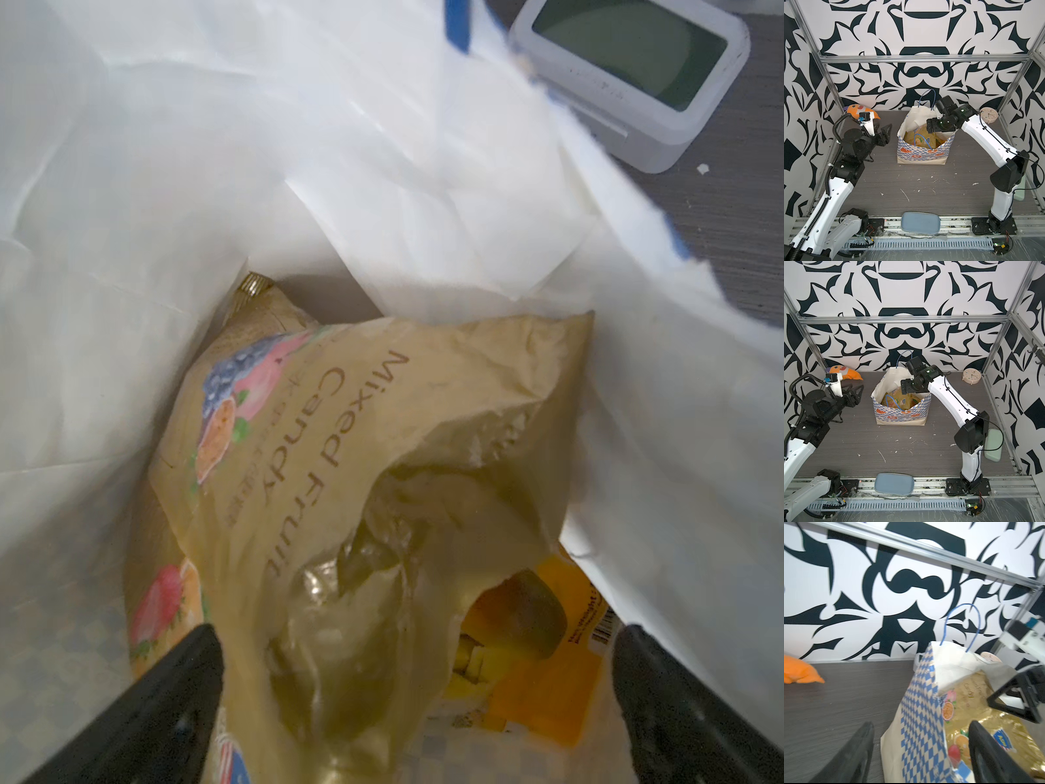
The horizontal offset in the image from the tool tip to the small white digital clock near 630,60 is 13.8 cm right.
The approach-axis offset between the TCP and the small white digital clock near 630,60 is 27.0 cm.
